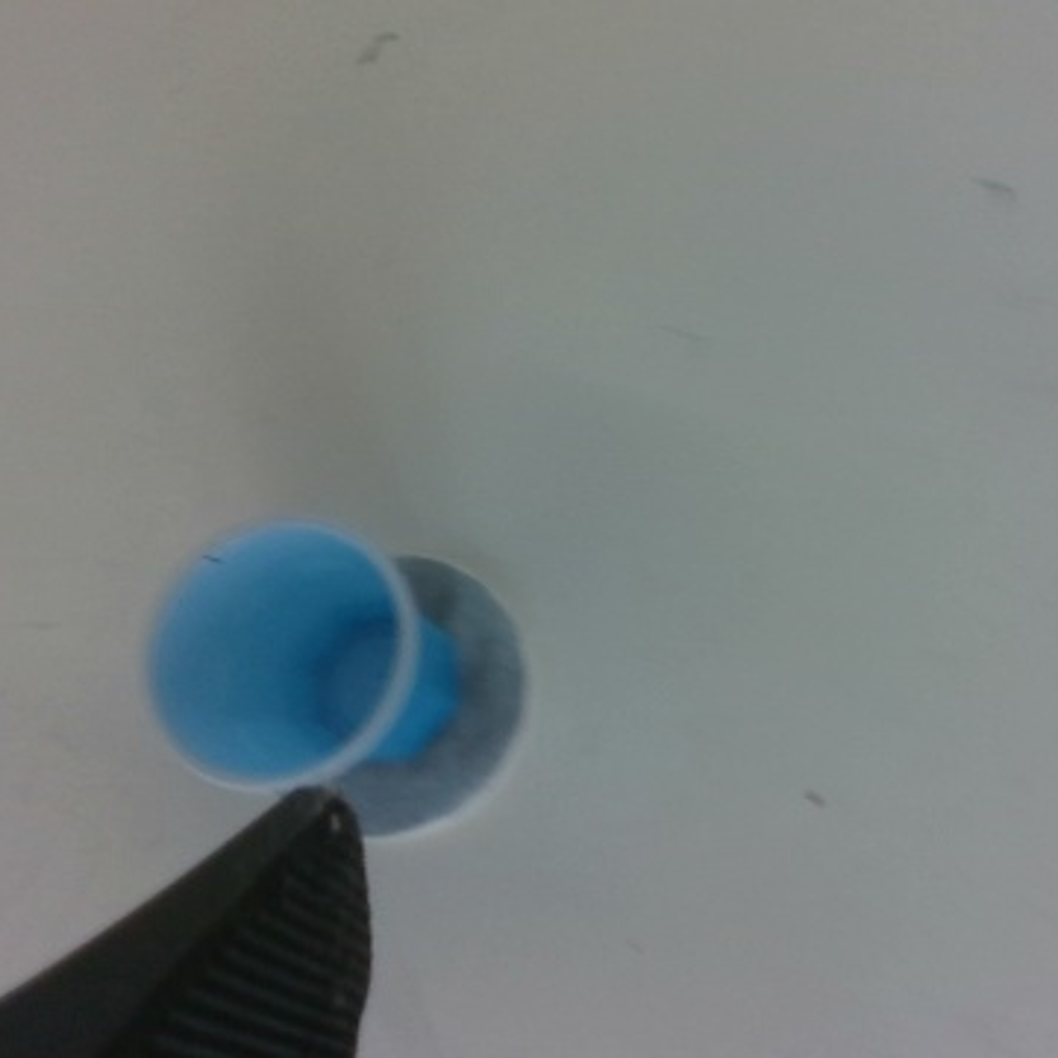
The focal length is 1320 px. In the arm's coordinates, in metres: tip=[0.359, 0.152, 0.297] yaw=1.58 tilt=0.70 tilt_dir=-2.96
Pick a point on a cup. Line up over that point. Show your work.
Cup: at (292, 659)
Going straight down, the gripper lands at: (855, 969)
Offset right in the image: about -0.161 m
Offset up in the image: about 0.085 m
Image right, in the arm's axes = (cos(yaw), sin(yaw)) = (cos(1.58), sin(1.58)) = (-0.009, 1.000)
Image up, in the arm's axes = (-sin(yaw), cos(yaw)) = (-1.000, -0.009)
Move = offset right * image right + offset up * image up = -0.161 * (-0.009, 1.000) + 0.085 * (-1.000, -0.009) = (-0.084, -0.162) m
New position = tip + move = (0.359, 0.152) + (-0.084, -0.162) = (0.275, -0.010) m
Length of the move = sqrt((-0.084)^2 + (-0.162)^2) = 0.182 m
Lined up to begin with (within 0.02 m)? 0.182 >= 0.02, so no
